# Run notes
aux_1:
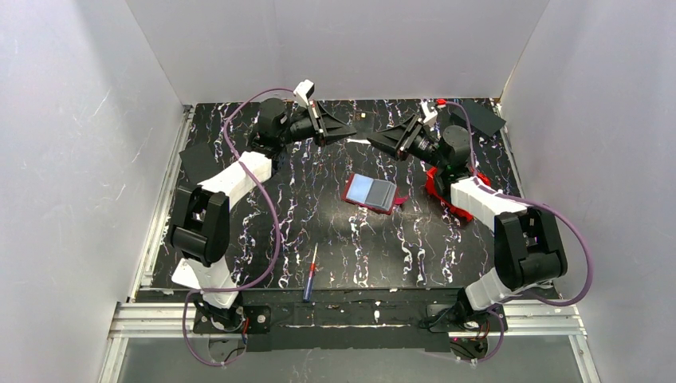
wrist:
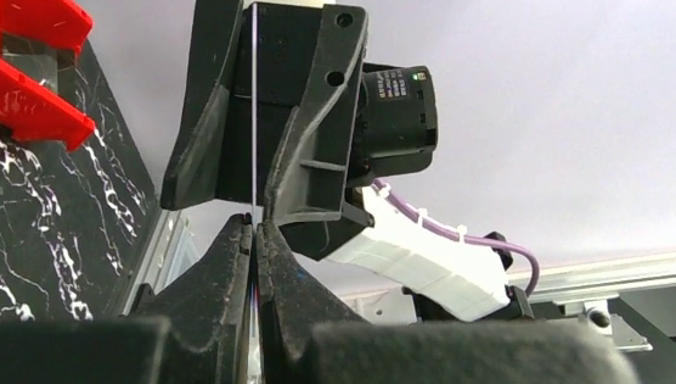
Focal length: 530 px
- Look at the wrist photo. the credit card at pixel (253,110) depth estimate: 24.8 centimeters
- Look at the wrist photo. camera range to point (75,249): 53.2 centimeters
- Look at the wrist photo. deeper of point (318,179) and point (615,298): Point (615,298)
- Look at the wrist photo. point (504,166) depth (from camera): 80.2 centimeters
